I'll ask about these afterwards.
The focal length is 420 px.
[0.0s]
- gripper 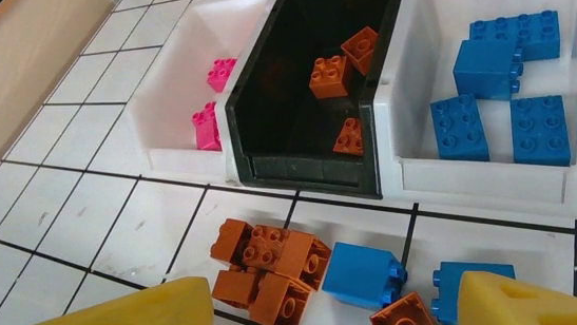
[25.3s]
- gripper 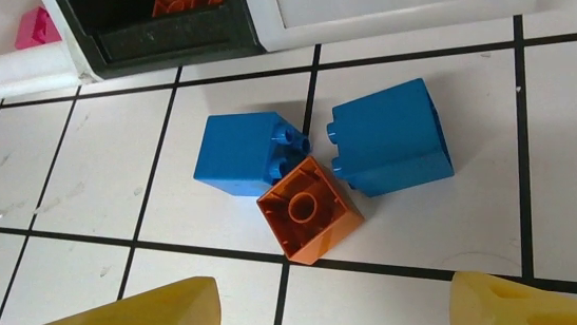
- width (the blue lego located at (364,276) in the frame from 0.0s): 1.8 inches.
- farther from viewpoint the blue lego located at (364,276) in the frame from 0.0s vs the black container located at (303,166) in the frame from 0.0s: The black container.
